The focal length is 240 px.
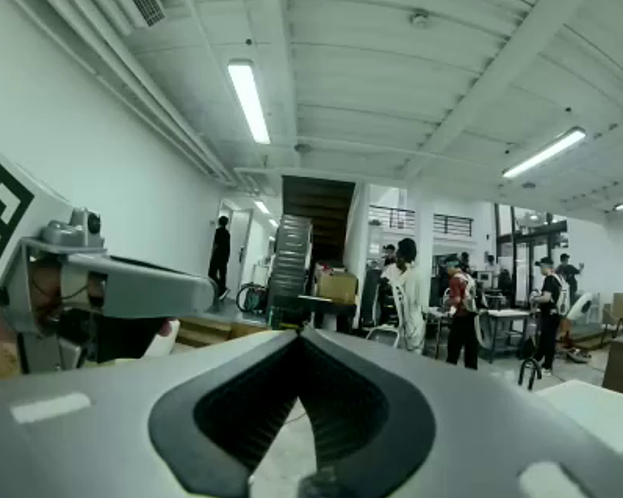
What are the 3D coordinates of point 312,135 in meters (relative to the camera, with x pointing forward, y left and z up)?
(2.763, -0.018, 1.430)

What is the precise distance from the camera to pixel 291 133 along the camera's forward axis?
241.9 cm

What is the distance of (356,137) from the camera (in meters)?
2.689

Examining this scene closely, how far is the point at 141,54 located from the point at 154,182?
5.094ft

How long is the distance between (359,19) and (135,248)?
3.237 m

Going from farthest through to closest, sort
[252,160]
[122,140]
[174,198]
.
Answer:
[252,160] → [174,198] → [122,140]

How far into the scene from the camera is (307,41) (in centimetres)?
136.9

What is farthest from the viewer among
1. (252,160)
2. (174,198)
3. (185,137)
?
(252,160)

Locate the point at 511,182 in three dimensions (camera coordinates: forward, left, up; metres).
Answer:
(3.181, -3.343, 0.992)

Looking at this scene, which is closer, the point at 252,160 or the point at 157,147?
the point at 157,147

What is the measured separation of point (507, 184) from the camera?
3.264 metres

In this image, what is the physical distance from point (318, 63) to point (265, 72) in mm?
492

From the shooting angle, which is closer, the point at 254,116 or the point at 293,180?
the point at 254,116

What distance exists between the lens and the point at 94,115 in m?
1.495

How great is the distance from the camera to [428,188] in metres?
3.435

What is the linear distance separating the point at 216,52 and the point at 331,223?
11.516ft

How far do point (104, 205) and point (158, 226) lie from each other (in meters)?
0.948

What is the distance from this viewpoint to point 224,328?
3130 millimetres

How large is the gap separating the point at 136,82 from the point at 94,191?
1136mm

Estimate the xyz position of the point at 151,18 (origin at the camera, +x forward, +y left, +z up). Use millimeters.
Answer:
(909, 1062, 1480)

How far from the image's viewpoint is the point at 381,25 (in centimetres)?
115.9

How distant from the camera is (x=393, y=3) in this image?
0.971m

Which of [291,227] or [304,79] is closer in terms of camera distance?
[304,79]
